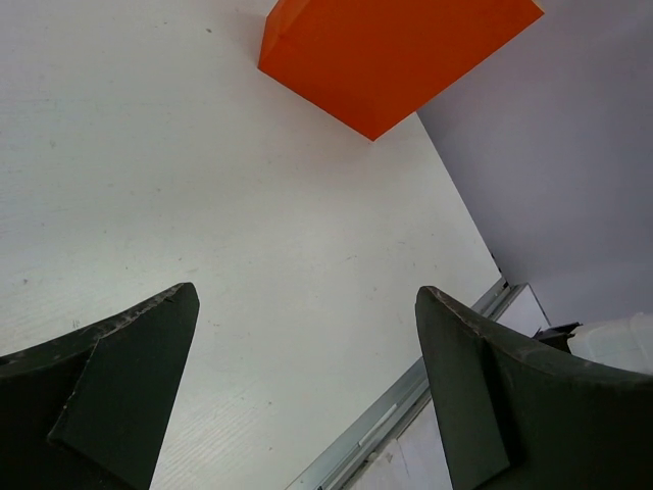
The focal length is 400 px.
Query: Please tell me the depth of point (181, 103) as seen from the camera.
[a] 678 mm [b] 422 mm [c] 163 mm [d] 262 mm
Result: [b] 422 mm
Query: Guess how far point (104, 341) is from the lens.
[a] 90 mm [b] 41 mm [c] 19 mm [d] 9 mm
Result: [a] 90 mm
Query: Please tell me the depth of point (147, 23) as seen from the camera.
[a] 304 mm [b] 430 mm
Result: [b] 430 mm
Query: What's the depth of point (435, 106) in this frame?
[a] 784 mm [b] 439 mm
Result: [a] 784 mm
Query: Would you say point (567, 218) is behind point (445, 395), depth-wise, from the camera's view?
[a] Yes [b] No
Result: [a] Yes
Query: Determine the distance from point (563, 44) to point (567, 218).
[a] 283 mm [b] 177 mm [c] 110 mm
Result: [a] 283 mm
Query: How far into the scene is point (563, 44), counting from the camera?
[a] 1227 mm [b] 624 mm
Result: [b] 624 mm
Query: If you measured straight from point (445, 395) to point (181, 103) with a ruler, what would you get?
[a] 583 mm [b] 407 mm [c] 285 mm [d] 834 mm
Result: [b] 407 mm
